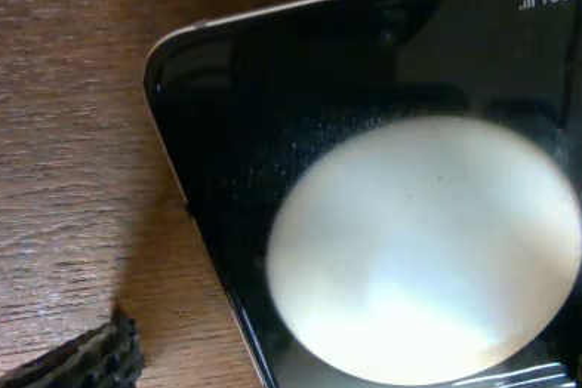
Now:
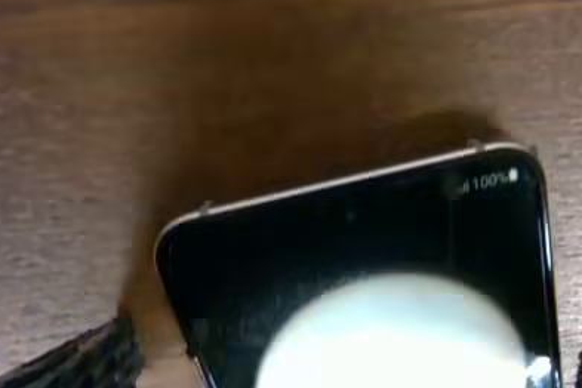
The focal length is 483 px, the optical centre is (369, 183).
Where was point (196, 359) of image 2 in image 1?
[198, 220]
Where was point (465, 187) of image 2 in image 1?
[530, 1]
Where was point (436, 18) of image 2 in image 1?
out of view
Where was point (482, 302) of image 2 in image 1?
[533, 163]
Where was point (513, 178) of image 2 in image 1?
out of view
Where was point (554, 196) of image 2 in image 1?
out of view
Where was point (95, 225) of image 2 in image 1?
[72, 53]
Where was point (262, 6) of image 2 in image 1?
out of view
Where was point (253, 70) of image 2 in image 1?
out of view
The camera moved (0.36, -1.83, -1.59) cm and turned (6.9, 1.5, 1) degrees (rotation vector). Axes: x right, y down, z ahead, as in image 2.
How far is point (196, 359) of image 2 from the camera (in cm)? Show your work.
In image 1: (198, 220)
Lens distortion: small
Without the rotation = (198, 220) rotated by (-6.9, -1.5, -1) degrees = (182, 283)
Disparity in y = 283 − 359 = -76 px
Pixels from centre = 283 − 183 = 100 px
Depth = (focal length × move down − pixels from centre × move ahead) / disparity = (483 × (-1.83) − 100 × (-1.59)) / (-76) = (-883.89 − (-159)) / (-76) = -724.89 / (-76) = 9.5 cm
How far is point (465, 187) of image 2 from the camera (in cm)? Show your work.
In image 1: (530, 1)
Lens distortion: small
Without the rotation = (530, 1) rotated by (-6.9, -1.5, -1) degrees = (508, 63)
Disparity in y = 63 − 187 = -124 px
Pixels from centre = 63 − 183 = -120 px
Depth = (focal length × move down − pixels from centre × move ahead) / disparity = (483 × (-1.83) − (-120) × (-1.59)) / (-124) = (-883.89 − 190.8) / (-124) = -1074.69 / (-124) = 8.7 cm
